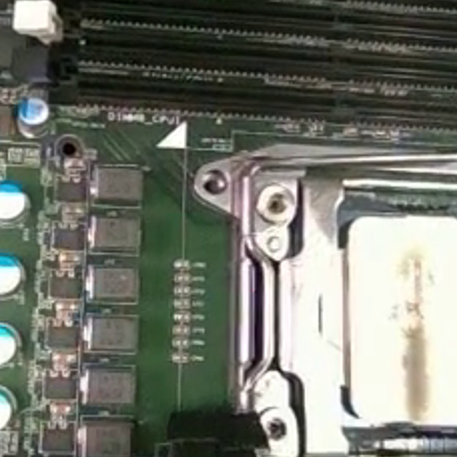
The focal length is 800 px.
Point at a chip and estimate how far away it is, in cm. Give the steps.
Location: (107, 383)
Edges: (83, 386), (135, 386)
Apparent size = 135 - 83 = 52 px
Actual size ~ 1.0 cm
Distance = focal length * actual size / apparent size = 800 * 1.0 / 52 = 15.4 cm
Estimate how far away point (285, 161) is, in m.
0.18
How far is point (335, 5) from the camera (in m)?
0.19
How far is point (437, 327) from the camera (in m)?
0.17
